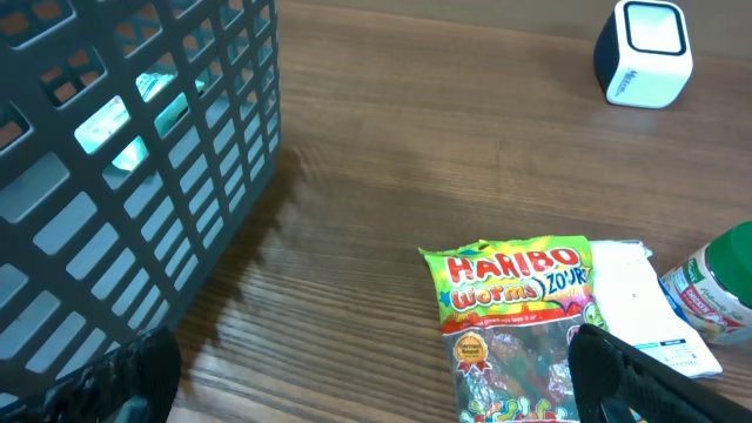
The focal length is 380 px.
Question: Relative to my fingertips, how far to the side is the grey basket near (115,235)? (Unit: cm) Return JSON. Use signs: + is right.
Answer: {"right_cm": -13.2}

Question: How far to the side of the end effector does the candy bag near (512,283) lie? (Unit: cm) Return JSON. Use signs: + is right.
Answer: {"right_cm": 10.4}

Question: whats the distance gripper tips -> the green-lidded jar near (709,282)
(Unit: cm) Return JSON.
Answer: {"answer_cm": 30.4}

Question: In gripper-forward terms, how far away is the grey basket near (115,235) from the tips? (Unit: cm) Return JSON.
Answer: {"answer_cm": 9.6}

